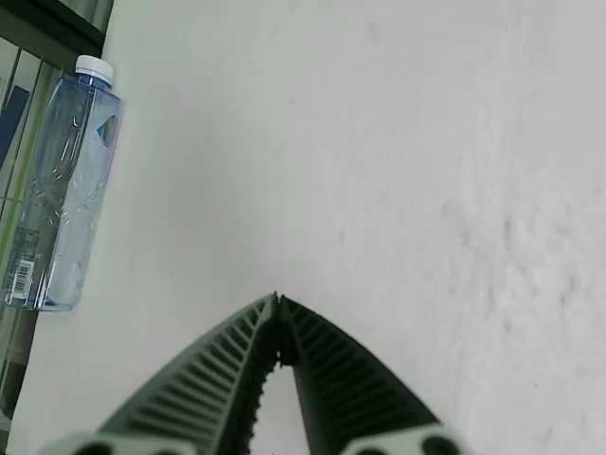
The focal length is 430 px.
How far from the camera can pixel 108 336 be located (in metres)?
0.39

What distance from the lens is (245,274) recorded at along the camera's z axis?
35.4 centimetres

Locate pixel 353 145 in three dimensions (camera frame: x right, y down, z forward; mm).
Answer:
(40, -65, 339)

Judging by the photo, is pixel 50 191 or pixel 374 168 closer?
pixel 374 168

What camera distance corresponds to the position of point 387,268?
317mm

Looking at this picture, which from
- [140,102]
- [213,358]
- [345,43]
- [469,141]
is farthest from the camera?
[140,102]

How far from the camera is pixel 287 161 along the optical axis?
0.36m

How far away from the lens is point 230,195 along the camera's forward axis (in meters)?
0.37

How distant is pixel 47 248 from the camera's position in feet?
1.23

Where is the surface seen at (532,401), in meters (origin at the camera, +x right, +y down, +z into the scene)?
(0.147, 0.112, 0.275)

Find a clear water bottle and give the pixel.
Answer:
(62,189)

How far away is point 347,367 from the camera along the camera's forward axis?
9.8 centimetres

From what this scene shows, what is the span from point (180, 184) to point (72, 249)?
118mm

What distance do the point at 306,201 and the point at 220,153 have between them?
3.75 inches

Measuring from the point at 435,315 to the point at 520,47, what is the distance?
0.20 metres

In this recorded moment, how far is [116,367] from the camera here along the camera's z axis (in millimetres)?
384

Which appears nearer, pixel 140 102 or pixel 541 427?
pixel 541 427

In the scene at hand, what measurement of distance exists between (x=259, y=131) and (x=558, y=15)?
23.8cm
